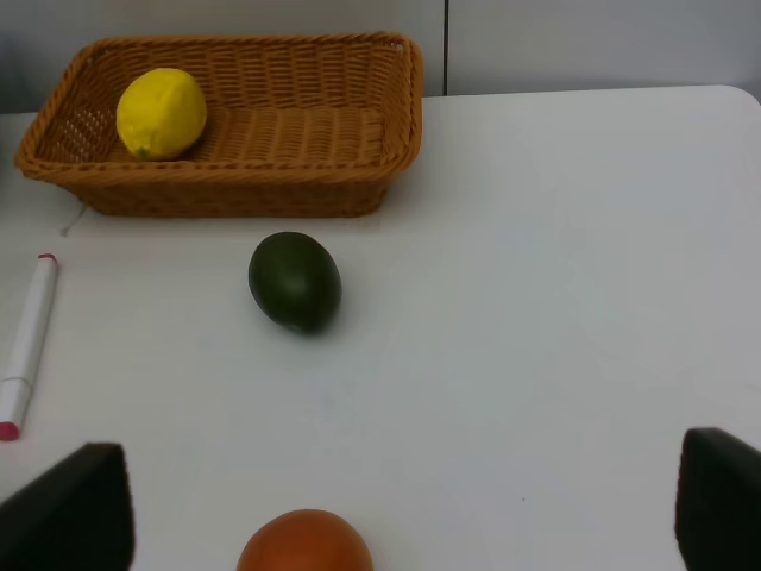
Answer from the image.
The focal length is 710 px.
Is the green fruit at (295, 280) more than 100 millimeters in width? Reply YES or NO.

NO

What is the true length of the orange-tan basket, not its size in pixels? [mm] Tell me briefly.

Roughly 318 millimeters.

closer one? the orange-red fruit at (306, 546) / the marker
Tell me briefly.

The orange-red fruit, by the look of it.

